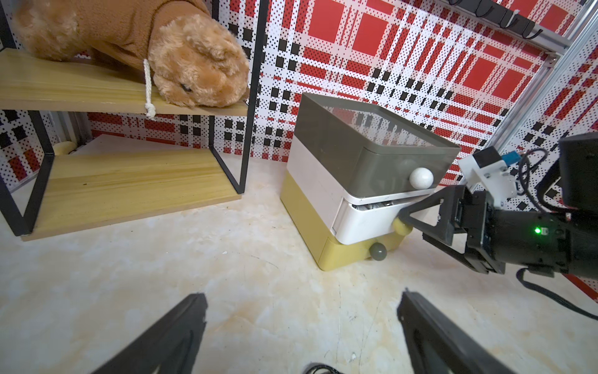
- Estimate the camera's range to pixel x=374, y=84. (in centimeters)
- ~58.3cm.
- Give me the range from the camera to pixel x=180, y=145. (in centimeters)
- ~57.2cm.
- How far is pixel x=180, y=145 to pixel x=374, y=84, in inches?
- ~21.9in.
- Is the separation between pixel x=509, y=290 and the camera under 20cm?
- No.
